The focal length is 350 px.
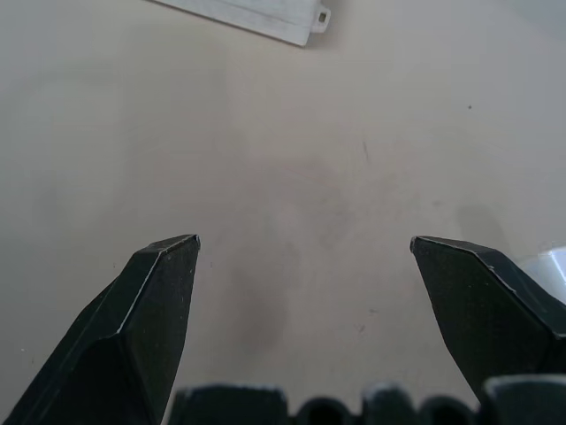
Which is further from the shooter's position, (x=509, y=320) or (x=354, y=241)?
(x=354, y=241)

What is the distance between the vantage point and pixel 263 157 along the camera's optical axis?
167 millimetres

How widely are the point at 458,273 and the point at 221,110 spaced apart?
13.4 centimetres

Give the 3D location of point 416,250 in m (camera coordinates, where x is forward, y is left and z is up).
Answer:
(0.102, -0.040, -0.011)

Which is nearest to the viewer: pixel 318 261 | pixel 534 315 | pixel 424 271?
pixel 534 315

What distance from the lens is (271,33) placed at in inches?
7.66

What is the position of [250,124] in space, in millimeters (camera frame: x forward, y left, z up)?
(174, 14, 44)

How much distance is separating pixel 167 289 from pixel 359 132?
138 millimetres

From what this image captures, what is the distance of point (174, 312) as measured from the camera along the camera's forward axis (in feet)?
0.261

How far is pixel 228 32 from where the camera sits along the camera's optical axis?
0.193 metres

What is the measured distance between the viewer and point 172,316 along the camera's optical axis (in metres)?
0.079

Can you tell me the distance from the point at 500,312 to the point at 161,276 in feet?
0.223

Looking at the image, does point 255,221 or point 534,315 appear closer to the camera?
point 534,315

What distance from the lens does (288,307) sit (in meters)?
0.134

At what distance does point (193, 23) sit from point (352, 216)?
13.8 cm

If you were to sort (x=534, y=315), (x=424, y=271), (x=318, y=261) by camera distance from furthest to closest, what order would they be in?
1. (x=318, y=261)
2. (x=424, y=271)
3. (x=534, y=315)

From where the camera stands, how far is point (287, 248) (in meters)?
0.148

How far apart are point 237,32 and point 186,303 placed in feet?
0.530

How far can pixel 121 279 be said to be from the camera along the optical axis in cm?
6.9

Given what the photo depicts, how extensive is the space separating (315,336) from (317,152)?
0.088m

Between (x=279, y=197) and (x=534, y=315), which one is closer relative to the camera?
(x=534, y=315)

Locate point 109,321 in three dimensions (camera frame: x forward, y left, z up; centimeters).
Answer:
(6.0, 2.9, -1.9)

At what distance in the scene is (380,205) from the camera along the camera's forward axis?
0.542 feet
